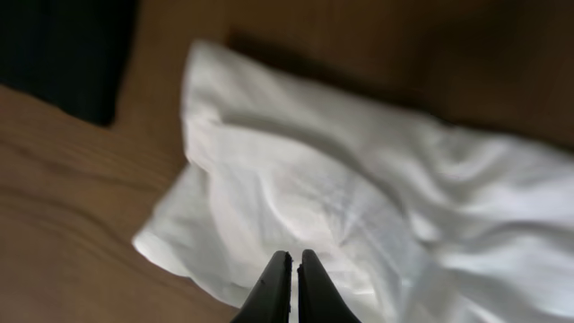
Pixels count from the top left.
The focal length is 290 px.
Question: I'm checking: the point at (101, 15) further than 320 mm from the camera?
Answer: no

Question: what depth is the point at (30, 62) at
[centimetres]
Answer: It's about 25.6 cm away.

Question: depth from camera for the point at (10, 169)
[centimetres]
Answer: Its depth is about 32.5 cm.

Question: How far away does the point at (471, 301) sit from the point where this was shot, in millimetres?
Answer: Looks like 147 mm.

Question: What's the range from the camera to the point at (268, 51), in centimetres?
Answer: Roughly 19.0 cm from the viewpoint.

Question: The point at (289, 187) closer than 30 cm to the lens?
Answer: yes

